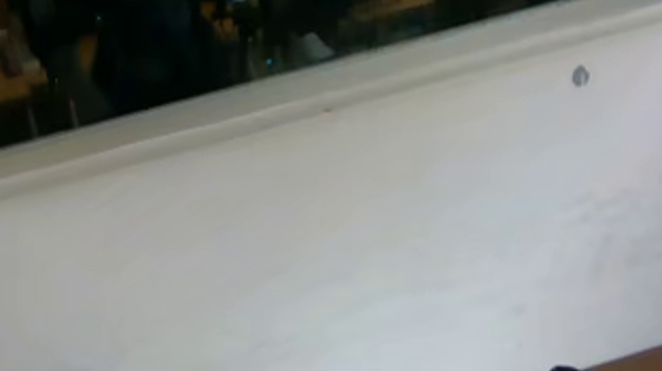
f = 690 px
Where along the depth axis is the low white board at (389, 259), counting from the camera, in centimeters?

68.2 cm

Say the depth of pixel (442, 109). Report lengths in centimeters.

64.1 cm

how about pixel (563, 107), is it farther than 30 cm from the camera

yes

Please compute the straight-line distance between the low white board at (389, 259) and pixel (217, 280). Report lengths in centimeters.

16.7 cm

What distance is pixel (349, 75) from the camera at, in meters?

0.624 m

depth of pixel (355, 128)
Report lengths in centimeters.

62.1 cm

